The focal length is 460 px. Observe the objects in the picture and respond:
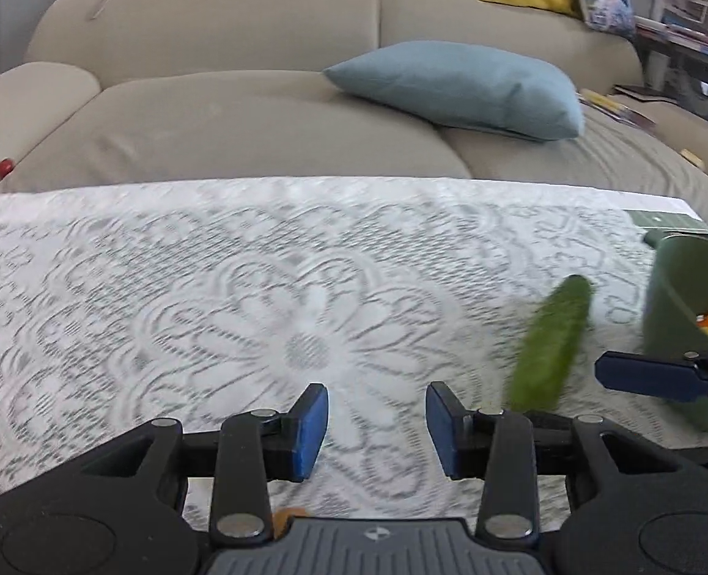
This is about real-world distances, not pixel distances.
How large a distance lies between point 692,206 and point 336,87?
754 mm

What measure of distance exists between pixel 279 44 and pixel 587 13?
97.8 cm

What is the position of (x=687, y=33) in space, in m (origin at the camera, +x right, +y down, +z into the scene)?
(1.092, -0.846, 1.031)

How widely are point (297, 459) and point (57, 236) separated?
0.415m

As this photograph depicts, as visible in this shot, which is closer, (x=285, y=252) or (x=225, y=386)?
(x=225, y=386)

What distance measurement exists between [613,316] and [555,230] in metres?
0.151

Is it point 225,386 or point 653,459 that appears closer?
point 653,459

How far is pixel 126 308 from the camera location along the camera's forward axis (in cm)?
31.6

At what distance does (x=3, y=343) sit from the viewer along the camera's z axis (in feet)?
0.879

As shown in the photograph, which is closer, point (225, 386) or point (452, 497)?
point (452, 497)

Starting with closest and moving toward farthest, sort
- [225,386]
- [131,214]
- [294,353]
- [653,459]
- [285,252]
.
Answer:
1. [653,459]
2. [225,386]
3. [294,353]
4. [285,252]
5. [131,214]

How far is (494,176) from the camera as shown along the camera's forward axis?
0.642 meters

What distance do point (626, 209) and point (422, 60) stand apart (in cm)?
42.0

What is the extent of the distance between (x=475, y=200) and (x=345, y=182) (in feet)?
0.497

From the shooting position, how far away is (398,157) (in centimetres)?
61.4

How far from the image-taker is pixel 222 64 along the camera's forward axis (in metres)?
1.040

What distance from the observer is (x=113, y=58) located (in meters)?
0.968

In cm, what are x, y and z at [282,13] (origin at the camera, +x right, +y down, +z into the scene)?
(-19.4, -71.3, 102.7)

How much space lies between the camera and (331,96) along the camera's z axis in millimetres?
766

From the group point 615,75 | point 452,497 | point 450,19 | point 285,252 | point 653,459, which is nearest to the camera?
point 653,459

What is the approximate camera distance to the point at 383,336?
12.50 inches

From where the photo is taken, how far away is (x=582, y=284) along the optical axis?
33.2 centimetres

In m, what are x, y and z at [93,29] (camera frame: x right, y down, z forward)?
(-0.698, -0.677, 0.919)
